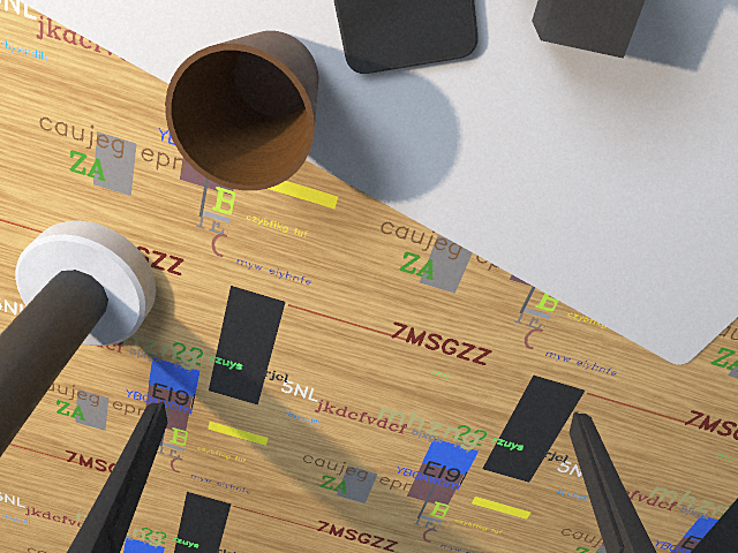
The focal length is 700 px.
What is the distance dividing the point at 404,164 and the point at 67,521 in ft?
1.542

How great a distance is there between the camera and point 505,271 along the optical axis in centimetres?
45.4

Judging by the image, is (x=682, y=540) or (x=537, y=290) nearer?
(x=537, y=290)

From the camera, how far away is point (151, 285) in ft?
1.579

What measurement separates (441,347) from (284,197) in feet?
0.501

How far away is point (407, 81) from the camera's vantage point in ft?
1.290

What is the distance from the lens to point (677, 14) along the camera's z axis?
361 millimetres

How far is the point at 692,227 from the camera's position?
0.421 m

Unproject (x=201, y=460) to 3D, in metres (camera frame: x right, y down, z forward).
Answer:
(-0.139, 0.152, 0.577)

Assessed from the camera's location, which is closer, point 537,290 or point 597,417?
point 537,290

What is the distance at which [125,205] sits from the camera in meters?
0.458

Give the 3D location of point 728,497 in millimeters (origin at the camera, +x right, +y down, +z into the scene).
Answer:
(277, 170, 537)

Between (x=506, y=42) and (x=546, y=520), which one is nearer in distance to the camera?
(x=506, y=42)

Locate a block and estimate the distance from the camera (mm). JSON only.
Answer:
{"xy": [588, 23], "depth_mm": 326}

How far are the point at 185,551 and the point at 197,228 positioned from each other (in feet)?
1.124

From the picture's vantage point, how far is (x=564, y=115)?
1.294ft

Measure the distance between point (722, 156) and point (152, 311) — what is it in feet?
1.257

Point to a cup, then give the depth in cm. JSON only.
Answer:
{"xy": [245, 110], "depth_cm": 40.1}

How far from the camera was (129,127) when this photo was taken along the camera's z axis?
1.406ft
